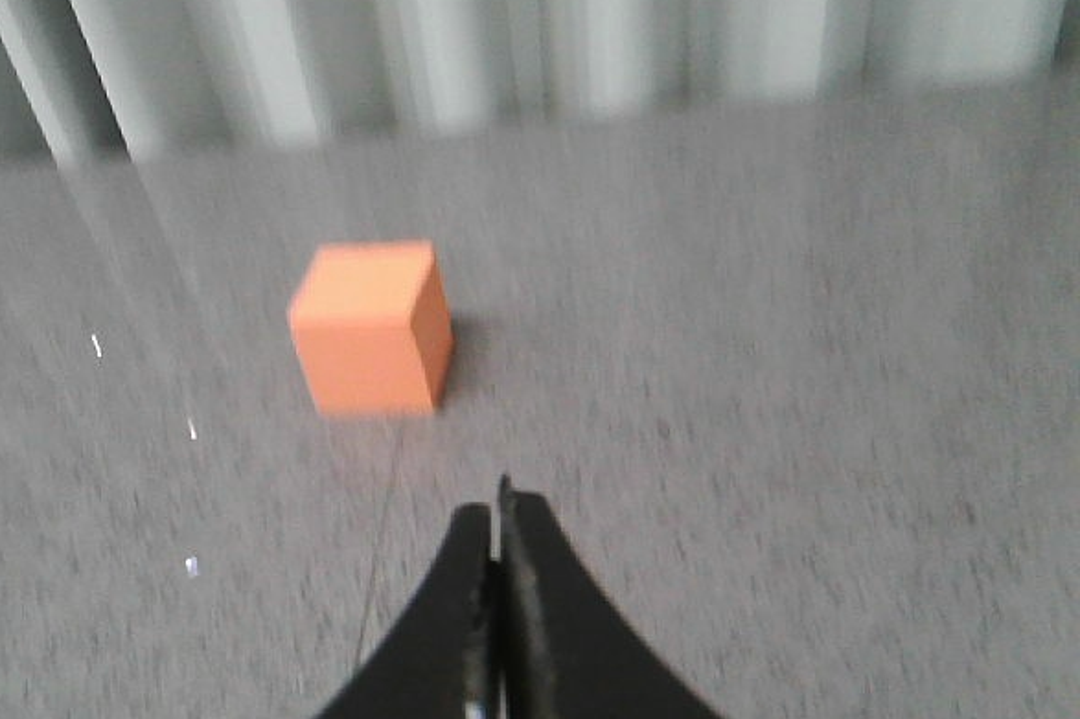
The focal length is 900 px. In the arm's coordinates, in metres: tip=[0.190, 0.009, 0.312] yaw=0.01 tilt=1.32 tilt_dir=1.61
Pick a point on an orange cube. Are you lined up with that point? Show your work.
Orange cube: pixel (372, 328)
Going straight down, the gripper lands: below the picture
Error right in the picture ≈ -0.075 m
Error up in the picture ≈ 0.261 m
Picture right, in the arm's axes = (cos(yaw), sin(yaw)) = (cos(0.01), sin(0.01)) = (1.000, 0.010)
Picture up, in the arm's axes = (-sin(yaw), cos(yaw)) = (-0.010, 1.000)
Move = error right × picture right + error up × picture up = -0.075 × (1.000, 0.010) + 0.261 × (-0.010, 1.000) = (-0.078, 0.260) m
Goal = tip + move = (0.190, 0.009) + (-0.078, 0.260) = (0.112, 0.269) m
Distance to move = √((-0.078)² + 0.260²) = 0.271 m
Lined up (within 0.02 m)? 0.271 ≥ 0.02, so no
